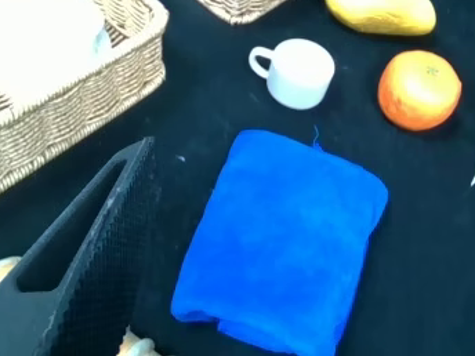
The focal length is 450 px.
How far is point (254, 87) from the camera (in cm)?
41.1
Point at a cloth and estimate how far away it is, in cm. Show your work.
Pixel: (285, 246)
Opposite edges: (203, 213), (363, 267)
Apparent size = √((363 - 203)² + (267 - 213)²) = 169 px
True size ≈ 11.7 cm
Depth = focal length × true size / apparent size = 450 × 11.7 / 169 = 31.2 cm
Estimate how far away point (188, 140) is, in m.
0.365
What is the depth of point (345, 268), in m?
0.300
